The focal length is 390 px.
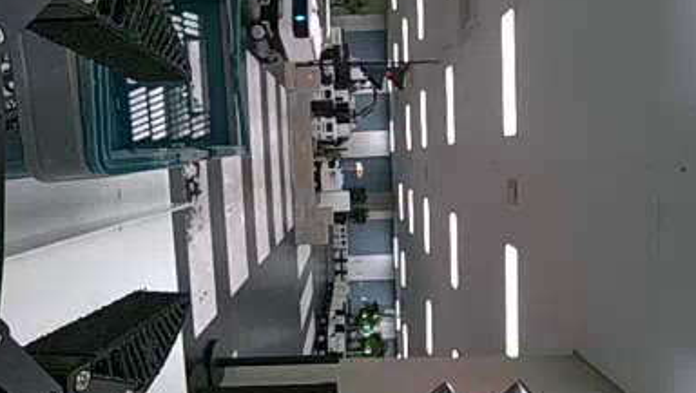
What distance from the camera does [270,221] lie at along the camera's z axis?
15.729 ft

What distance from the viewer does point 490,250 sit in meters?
4.903

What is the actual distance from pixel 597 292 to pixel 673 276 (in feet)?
2.317

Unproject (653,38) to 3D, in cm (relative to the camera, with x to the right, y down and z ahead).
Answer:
(166.2, -86.3, 216.4)

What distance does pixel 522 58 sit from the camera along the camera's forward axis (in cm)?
376.5

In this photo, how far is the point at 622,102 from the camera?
7.951 ft

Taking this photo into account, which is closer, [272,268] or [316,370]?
[316,370]

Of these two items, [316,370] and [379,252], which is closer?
[316,370]

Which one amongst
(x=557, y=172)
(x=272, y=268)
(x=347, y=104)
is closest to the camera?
(x=557, y=172)

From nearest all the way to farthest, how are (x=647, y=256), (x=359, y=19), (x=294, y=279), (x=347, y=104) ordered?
1. (x=647, y=256)
2. (x=294, y=279)
3. (x=347, y=104)
4. (x=359, y=19)

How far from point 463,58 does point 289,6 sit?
2773 millimetres

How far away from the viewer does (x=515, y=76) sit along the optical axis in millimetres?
3932

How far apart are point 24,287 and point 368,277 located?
1390.8 cm

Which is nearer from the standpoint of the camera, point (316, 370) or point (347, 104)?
point (316, 370)

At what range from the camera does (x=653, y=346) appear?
2286mm

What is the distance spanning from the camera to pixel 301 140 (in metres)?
7.136

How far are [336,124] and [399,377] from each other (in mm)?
7240

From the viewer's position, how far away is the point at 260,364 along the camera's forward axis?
272.8 cm

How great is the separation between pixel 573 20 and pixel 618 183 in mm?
1278

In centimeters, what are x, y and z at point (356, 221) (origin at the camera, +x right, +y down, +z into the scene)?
(27.2, 88.6, 1395.6)

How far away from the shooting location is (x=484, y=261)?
512.4 cm

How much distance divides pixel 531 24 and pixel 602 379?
290.8 centimetres

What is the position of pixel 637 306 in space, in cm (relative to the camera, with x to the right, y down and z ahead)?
(171.7, 65.7, 240.0)
